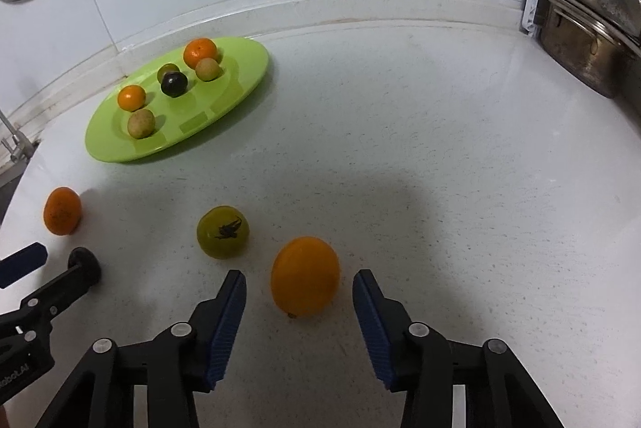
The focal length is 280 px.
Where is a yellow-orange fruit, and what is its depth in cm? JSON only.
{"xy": [305, 275], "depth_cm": 11.5}
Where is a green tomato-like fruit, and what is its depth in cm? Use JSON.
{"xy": [223, 232], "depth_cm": 13.7}
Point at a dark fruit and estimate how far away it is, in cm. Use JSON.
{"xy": [88, 260], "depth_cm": 14.4}
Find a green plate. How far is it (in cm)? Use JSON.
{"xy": [232, 89], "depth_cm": 23.4}
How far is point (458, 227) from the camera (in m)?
0.145
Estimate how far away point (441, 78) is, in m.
0.234
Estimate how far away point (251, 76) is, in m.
0.235
